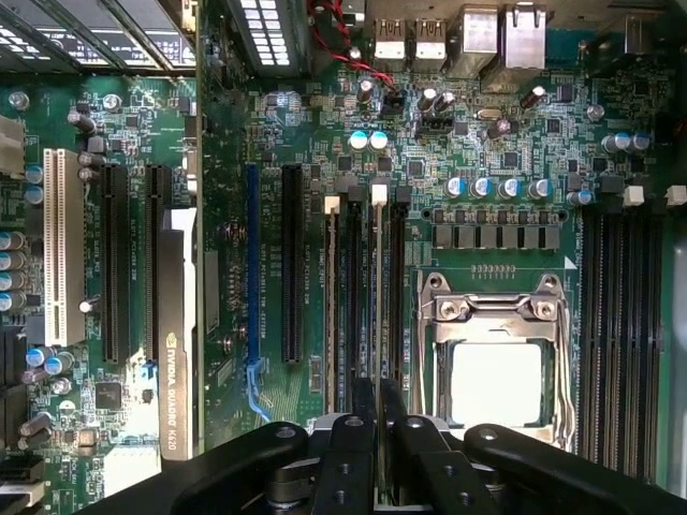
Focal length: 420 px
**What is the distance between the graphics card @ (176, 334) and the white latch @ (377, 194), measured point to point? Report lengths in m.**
0.098

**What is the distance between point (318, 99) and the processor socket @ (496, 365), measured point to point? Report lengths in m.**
0.150

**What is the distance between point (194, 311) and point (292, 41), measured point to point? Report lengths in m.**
0.110

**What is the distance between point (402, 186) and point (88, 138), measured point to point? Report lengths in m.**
0.146

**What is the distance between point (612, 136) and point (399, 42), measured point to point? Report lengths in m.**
0.111

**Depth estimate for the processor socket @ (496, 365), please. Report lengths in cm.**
19.6

